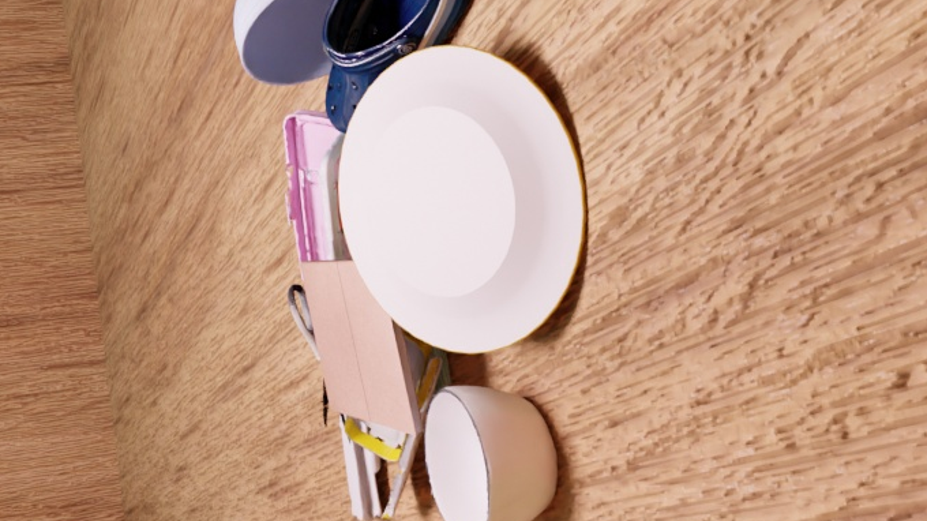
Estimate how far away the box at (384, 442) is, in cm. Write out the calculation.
Edges: (426, 345), (356, 515)
Physical span across the line of sight ≈ 16.3 cm
Span in pixels = √((426 − 356)² + (515 − 345)²) = 184 px
Focal length ≈ 1250 px
Depth = focal length × physical span ÷ span in pixels = 1250 × 16.3 ÷ 184 = 110.7 cm
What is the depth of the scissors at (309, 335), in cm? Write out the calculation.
Edges: (295, 284), (343, 432)
Physical span across the line of sight ≈ 15.5 cm
Span in pixels = √((343 − 295)² + (432 − 284)²) = 156 px
Depth = focal length × physical span ÷ span in pixels = 1250 × 15.5 ÷ 156 = 124.2 cm
